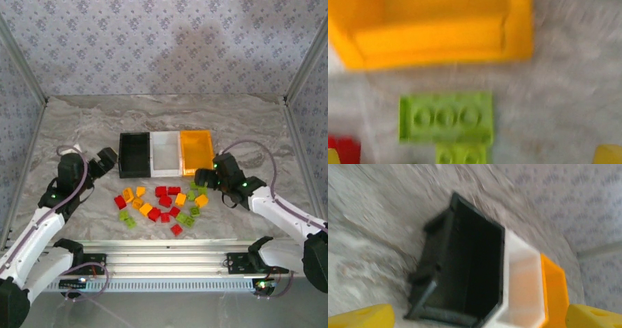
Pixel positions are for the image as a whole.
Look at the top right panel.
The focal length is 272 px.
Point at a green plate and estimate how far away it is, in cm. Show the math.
Pixel: (445, 118)
Opposite edges: (398, 118), (493, 118)
Apparent size = 493 - 398 = 95 px
True size: about 6.4 cm
Depth = focal length * true size / apparent size = 272 * 6.4 / 95 = 18.3 cm
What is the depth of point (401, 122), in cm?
18.2
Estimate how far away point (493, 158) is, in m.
0.17
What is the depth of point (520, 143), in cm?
17.2
